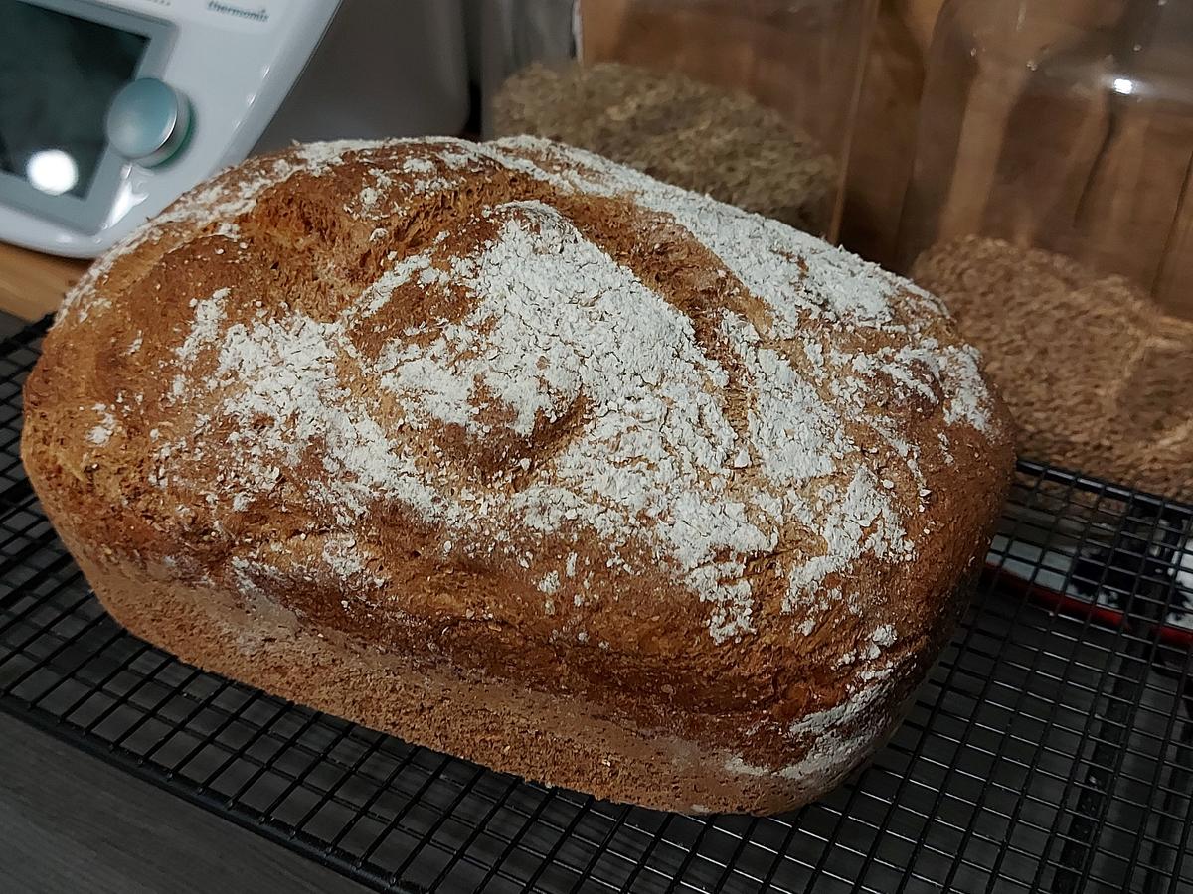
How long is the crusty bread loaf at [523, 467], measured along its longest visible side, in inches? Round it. 12
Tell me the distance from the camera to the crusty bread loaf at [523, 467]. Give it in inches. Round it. 19
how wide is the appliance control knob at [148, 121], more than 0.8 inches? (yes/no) yes
